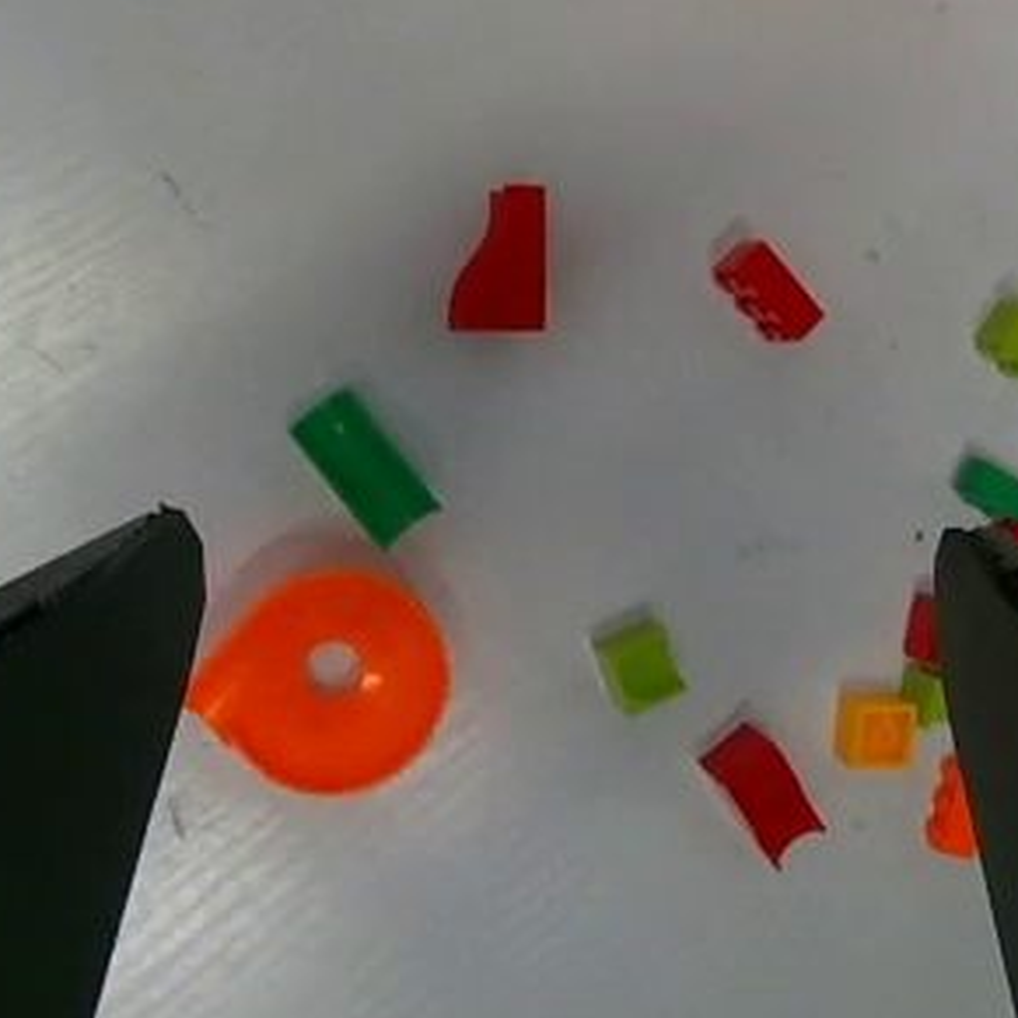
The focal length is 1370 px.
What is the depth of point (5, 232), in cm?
28.1
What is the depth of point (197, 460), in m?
0.29
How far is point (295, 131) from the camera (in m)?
0.30
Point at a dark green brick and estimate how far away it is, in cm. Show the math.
Location: (362, 463)
Opposite edges: (315, 403), (409, 525)
Apparent size = √((409 - 315)² + (525 - 403)²) = 154 px
Actual size ≈ 3.3 cm
Depth = focal length × actual size / apparent size = 1370 × 3.3 / 154 = 29.4 cm
